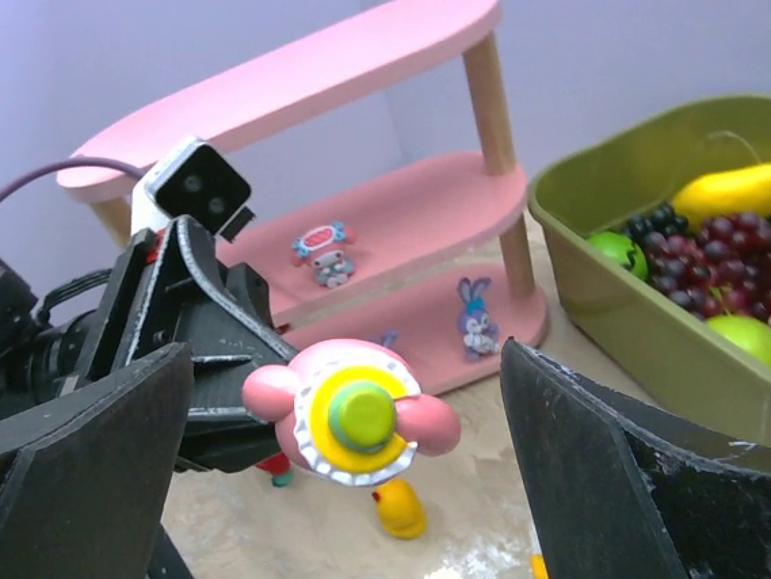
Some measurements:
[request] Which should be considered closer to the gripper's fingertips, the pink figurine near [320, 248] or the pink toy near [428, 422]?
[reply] pink toy
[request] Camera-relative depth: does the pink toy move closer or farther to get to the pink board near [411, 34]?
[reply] farther
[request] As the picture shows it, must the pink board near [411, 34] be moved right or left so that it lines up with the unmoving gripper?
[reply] left
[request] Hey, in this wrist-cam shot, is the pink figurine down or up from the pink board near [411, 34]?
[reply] down
